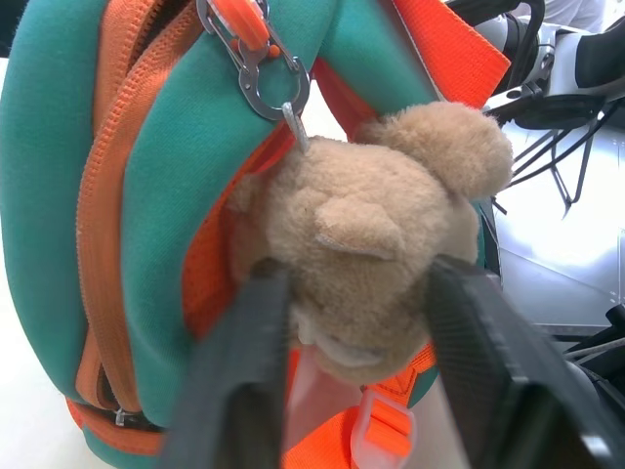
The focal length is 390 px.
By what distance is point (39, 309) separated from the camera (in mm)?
98

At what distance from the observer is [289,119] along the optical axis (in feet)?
0.274

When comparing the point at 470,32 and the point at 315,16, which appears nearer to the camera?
the point at 315,16

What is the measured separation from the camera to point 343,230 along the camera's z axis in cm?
8.3

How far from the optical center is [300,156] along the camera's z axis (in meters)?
0.094

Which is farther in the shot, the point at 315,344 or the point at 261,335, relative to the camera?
the point at 315,344

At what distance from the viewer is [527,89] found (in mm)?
324

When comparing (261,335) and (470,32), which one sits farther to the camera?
(470,32)

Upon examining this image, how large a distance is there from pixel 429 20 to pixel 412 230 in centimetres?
7.5

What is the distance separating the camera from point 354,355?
99mm

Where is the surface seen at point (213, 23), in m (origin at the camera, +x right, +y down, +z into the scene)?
(-0.020, -0.042, 0.076)

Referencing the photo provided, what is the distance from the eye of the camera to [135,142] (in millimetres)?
80

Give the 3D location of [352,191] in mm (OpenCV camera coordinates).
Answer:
(9, -10, 88)

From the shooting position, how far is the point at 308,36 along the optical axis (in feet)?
0.276

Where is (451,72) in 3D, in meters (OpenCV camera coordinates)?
(0.045, -0.053, 0.125)

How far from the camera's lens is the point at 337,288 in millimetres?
89

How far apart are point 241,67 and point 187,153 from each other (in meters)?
0.021

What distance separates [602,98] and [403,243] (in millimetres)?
322

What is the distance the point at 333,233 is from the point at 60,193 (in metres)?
0.063

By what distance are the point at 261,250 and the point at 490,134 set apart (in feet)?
0.217

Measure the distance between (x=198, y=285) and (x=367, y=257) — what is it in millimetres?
40
